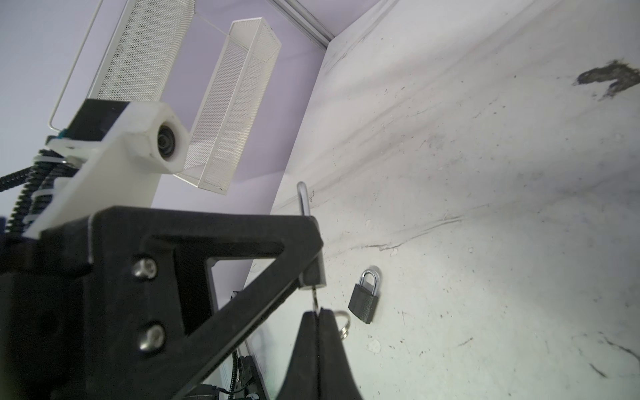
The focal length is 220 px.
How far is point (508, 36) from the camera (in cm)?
22.2
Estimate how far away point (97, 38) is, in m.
0.412
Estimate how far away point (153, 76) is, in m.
0.433
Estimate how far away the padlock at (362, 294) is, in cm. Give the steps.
Physical span ≈ 3.0 cm
Edges: (353, 291), (378, 299)
Span in the image = √((378 - 353)² + (299 - 291)²) = 26 px
Distance from the camera = focal length × physical span / span in the image = 220 × 3.0 / 26 = 25.4 cm
